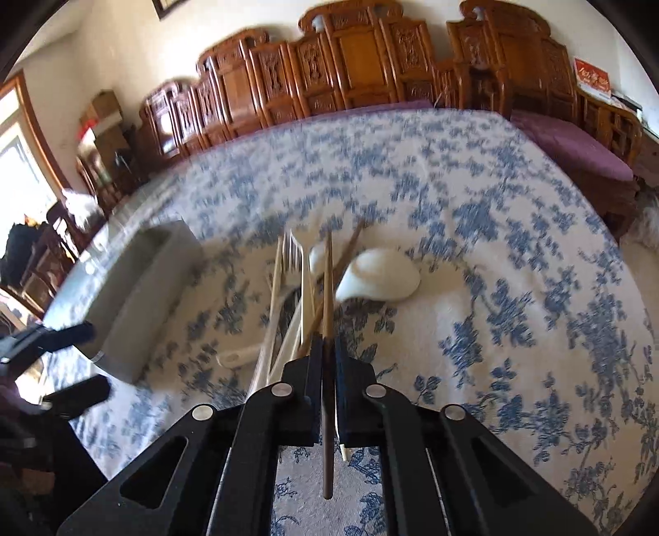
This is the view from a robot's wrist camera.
The physical width of the white ceramic spoon at (381, 276) comes out to 4.2 cm.
From the lens, the white ceramic spoon at (381, 276) is about 17.9 cm away.
